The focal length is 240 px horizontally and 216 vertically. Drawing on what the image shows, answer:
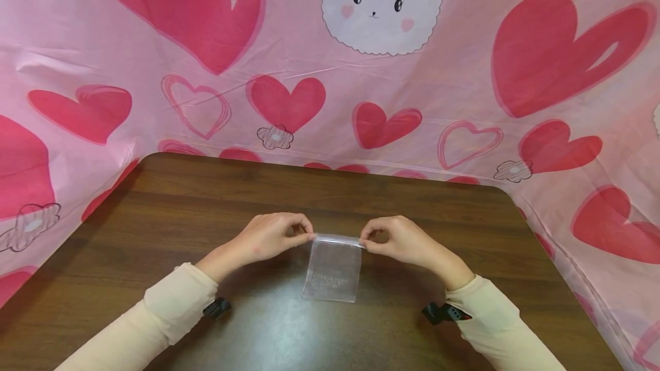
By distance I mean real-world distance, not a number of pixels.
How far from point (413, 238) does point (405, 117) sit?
0.298 metres

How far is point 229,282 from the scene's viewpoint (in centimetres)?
42.6

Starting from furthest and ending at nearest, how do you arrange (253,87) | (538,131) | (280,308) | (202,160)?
(202,160) → (538,131) → (253,87) → (280,308)

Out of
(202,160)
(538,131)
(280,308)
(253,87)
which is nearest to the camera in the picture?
(280,308)

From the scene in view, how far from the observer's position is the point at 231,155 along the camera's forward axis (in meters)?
0.642

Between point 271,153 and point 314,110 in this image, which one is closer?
point 314,110

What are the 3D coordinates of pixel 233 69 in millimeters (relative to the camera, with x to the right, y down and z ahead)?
(-180, -235, 442)

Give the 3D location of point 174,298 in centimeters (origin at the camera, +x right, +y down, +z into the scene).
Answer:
(-18.4, 15.0, 28.2)

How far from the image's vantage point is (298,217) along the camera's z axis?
390 mm

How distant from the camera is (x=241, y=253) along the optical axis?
33.3 centimetres

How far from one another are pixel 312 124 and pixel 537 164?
0.573 metres

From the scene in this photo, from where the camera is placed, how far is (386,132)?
0.544 meters

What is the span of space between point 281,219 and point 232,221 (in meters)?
0.203

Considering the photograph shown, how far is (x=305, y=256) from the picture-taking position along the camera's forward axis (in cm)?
47.6

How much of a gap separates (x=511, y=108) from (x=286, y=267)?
0.581m

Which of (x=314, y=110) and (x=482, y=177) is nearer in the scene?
(x=314, y=110)

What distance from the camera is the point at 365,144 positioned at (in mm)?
577

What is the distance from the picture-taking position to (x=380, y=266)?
0.473 m

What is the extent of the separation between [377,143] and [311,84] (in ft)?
0.706

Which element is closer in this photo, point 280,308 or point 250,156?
point 280,308

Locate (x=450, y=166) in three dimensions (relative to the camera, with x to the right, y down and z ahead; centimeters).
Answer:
(32.0, -5.2, 64.2)

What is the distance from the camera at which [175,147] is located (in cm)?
62.7

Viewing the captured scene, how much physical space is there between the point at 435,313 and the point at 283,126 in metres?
0.492
